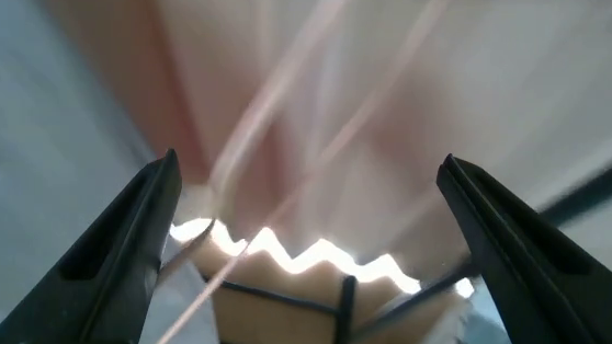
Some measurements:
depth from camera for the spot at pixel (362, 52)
Approximately 44.6 centimetres
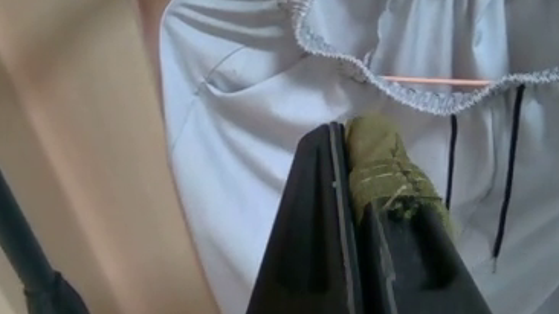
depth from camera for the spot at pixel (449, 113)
Approximately 34.3 centimetres
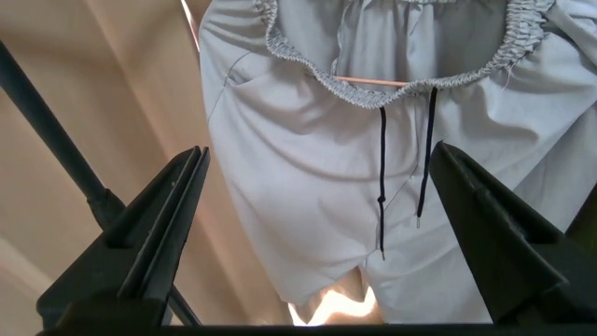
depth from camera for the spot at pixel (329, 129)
Approximately 38.0 centimetres
